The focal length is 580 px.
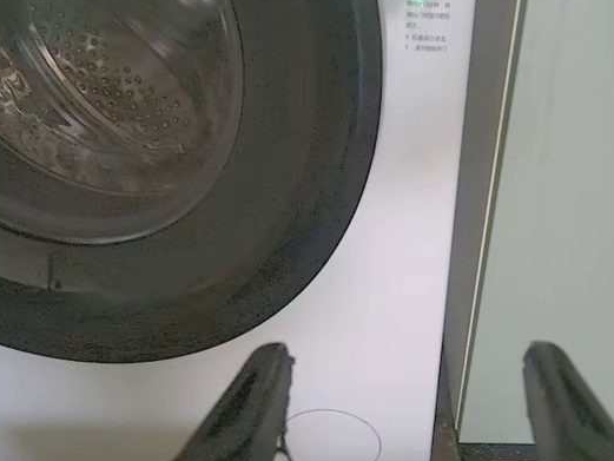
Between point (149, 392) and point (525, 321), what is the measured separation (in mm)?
373

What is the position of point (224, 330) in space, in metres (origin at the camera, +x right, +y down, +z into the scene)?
(-0.066, 0.082, 0.488)

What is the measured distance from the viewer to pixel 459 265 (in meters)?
0.505

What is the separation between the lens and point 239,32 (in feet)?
1.321

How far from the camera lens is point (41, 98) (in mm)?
475

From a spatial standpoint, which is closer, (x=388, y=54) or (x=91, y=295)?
(x=388, y=54)

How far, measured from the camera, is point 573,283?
495 millimetres

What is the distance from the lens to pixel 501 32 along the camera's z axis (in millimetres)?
404

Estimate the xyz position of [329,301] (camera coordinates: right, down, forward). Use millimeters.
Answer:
(20, 63, 516)

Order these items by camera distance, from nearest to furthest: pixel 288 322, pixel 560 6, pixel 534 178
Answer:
pixel 560 6, pixel 534 178, pixel 288 322

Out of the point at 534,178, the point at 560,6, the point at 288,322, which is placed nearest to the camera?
the point at 560,6

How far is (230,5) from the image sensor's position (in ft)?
1.305

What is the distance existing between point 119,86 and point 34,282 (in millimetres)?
179

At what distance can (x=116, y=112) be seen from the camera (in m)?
0.471

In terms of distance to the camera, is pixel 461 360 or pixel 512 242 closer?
pixel 512 242

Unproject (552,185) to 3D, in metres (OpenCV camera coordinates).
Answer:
(0.199, -0.037, 0.454)

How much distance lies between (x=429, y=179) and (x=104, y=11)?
259 mm

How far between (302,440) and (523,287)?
284 mm

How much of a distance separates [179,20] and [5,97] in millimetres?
154

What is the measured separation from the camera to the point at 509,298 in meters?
0.510

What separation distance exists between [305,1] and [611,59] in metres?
0.222

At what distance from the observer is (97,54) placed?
0.452m

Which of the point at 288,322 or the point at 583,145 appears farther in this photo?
the point at 288,322
